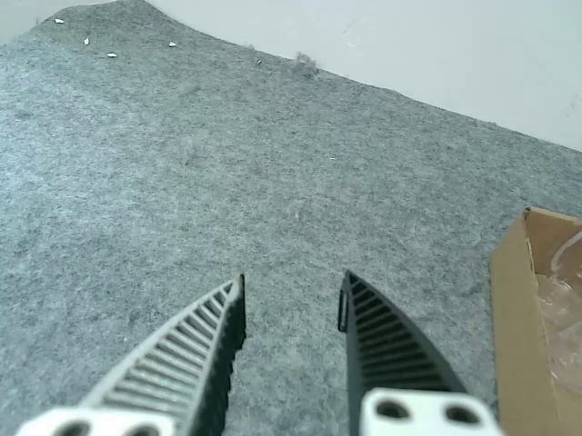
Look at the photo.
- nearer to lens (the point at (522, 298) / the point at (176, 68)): The point at (522, 298).
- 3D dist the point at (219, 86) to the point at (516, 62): 29.2 cm.
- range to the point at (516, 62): 39.2 cm.
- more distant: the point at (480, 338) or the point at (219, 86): The point at (219, 86).
